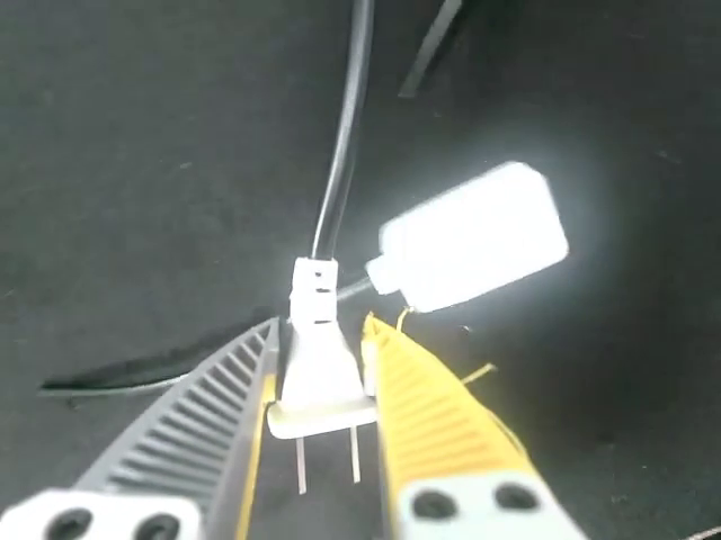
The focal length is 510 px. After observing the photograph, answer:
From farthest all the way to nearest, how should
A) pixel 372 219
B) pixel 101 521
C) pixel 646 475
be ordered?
pixel 646 475, pixel 372 219, pixel 101 521

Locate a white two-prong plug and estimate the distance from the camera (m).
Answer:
[318, 377], 0.130 m

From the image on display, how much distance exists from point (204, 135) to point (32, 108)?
0.184ft

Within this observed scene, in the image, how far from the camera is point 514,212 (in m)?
0.151

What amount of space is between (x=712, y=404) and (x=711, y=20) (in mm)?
130

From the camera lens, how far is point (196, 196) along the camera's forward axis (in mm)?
171

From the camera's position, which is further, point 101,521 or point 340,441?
point 340,441

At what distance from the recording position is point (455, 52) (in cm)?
15.6

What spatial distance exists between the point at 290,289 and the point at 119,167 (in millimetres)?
69

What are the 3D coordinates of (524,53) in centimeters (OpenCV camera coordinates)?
(5.4, -6.3, 15.6)

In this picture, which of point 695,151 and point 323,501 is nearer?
point 695,151

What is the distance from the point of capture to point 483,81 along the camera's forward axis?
158mm

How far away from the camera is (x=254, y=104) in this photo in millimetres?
162

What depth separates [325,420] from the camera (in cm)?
12.5

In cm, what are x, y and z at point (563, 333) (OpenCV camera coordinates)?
(7.6, 2.5, 18.0)

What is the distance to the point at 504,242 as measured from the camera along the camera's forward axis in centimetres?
15.2

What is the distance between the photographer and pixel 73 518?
2.74 inches

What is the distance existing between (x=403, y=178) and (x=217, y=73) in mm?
67
